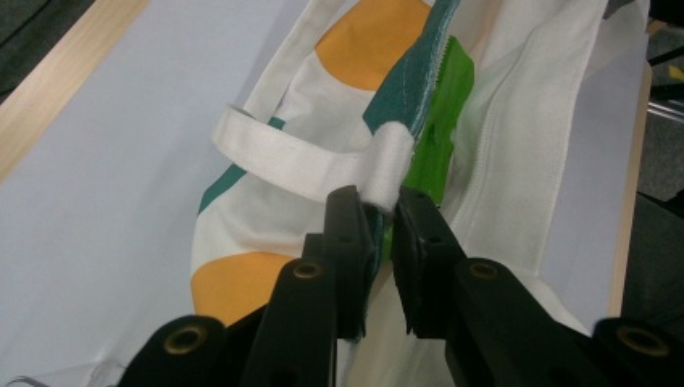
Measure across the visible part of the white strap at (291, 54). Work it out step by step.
True size ≈ 2.2 cm
Edges: (281, 47), (302, 61)
Size in pixels = √((302 − 281)² + (61 − 47)²) = 25 px
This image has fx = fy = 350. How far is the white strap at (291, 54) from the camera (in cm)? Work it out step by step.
Depth = focal length × true size ÷ size in pixels = 350 × 2.2 ÷ 25 = 30.8 cm
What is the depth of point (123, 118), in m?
0.312
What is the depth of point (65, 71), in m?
0.326
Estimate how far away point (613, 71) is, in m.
0.363
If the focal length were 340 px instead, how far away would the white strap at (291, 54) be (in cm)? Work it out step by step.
Depth = focal length × true size ÷ size in pixels = 340 × 2.2 ÷ 25 = 29.9 cm
